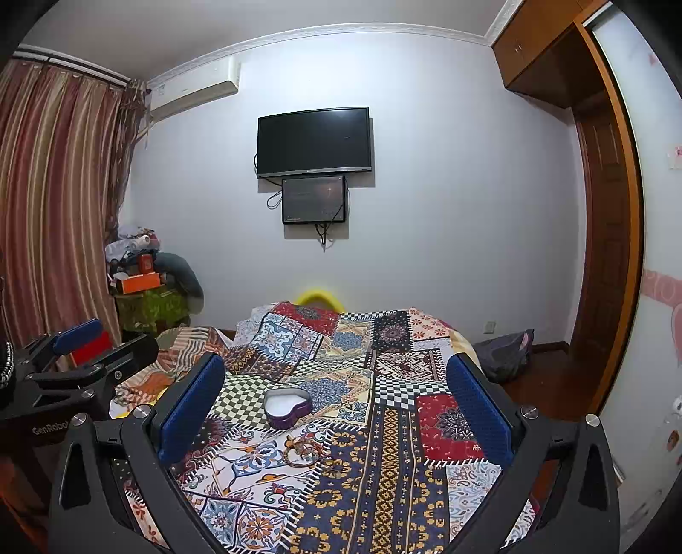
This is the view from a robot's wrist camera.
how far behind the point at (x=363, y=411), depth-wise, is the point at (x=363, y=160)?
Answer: 102.3 cm
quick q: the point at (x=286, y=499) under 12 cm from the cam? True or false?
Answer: false
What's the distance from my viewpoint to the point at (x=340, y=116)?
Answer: 142.5 cm
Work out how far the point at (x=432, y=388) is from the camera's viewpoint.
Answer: 52.6 cm
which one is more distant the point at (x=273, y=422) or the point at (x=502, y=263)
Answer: the point at (x=502, y=263)
